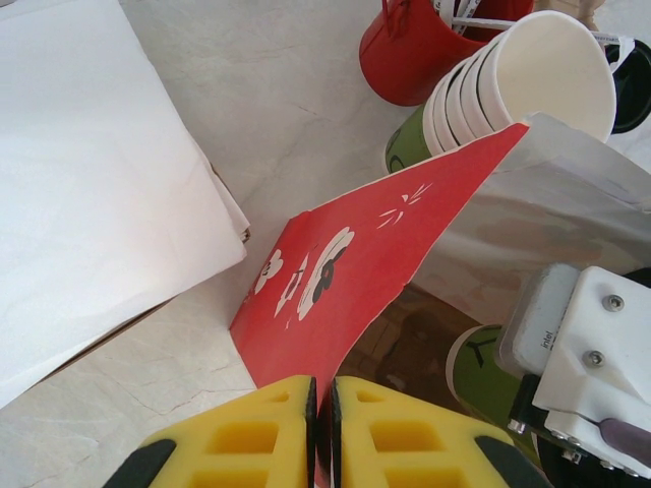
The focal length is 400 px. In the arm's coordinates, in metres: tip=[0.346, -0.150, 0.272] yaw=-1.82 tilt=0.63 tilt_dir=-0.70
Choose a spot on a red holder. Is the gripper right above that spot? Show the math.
Red holder: pixel (416, 45)
Going straight down, the gripper lands at: (284, 364)
Offset right in the picture: about 0.130 m
Offset up in the picture: about 0.208 m
Picture right, in the arm's axes = (cos(yaw), sin(yaw)) = (cos(-1.82), sin(-1.82)) = (-0.247, -0.969)
Picture up, in the arm's axes = (-sin(yaw), cos(yaw)) = (0.969, -0.247)
Move = offset right * picture right + offset up * picture up = 0.130 * (-0.247, -0.969) + 0.208 * (0.969, -0.247) = (0.169, -0.177) m
Target = tip + move = (0.346, -0.150) + (0.169, -0.177) = (0.515, -0.327) m
Length of the move = sqrt(0.169^2 + (-0.177)^2) = 0.245 m
Lined up (within 0.02 m)? 0.245 >= 0.02, so no
